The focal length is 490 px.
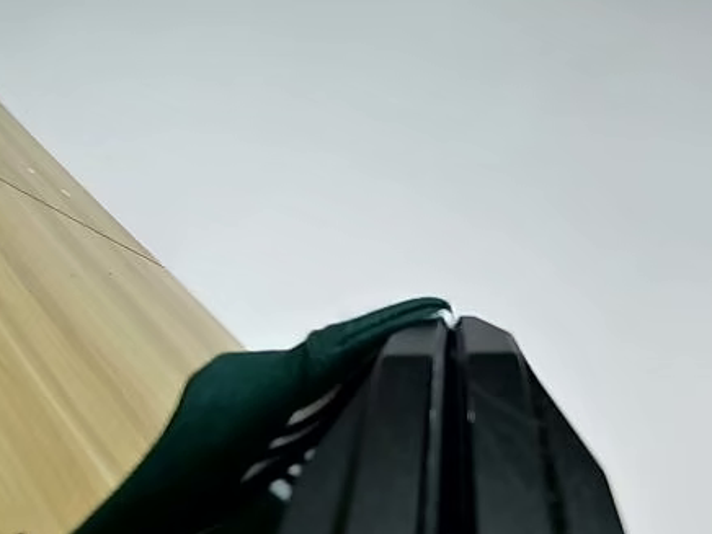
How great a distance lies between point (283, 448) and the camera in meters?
0.098

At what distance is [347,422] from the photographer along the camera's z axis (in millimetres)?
65

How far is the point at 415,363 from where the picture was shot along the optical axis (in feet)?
0.234

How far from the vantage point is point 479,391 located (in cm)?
6.6

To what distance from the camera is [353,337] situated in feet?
0.295

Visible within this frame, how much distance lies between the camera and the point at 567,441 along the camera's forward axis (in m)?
0.059

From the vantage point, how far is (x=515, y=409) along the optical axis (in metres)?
0.063

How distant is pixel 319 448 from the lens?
2.49 inches
